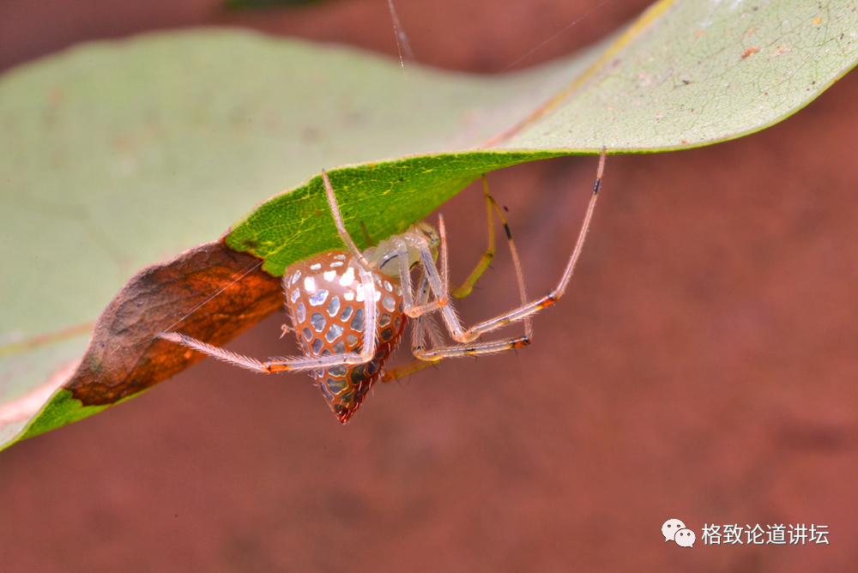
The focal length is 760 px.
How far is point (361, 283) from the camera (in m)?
0.02
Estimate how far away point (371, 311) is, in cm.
1.9
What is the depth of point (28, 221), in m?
0.02
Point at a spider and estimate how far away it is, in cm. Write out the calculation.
Position in the image: (383, 304)
Edges: (163, 338), (582, 245)
Apparent size = sqrt((582 - 163)**2 + (338 - 245)**2) = 429 px
Actual size ~ 1.1 cm
Depth = focal length * actual size / apparent size = 760 * 1.1 / 429 = 1.9 cm
